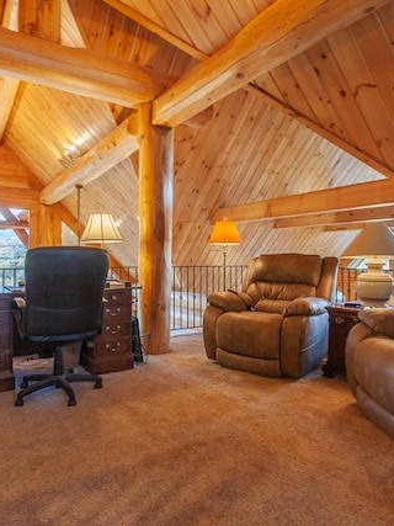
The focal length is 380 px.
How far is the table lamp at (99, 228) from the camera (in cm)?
346.3
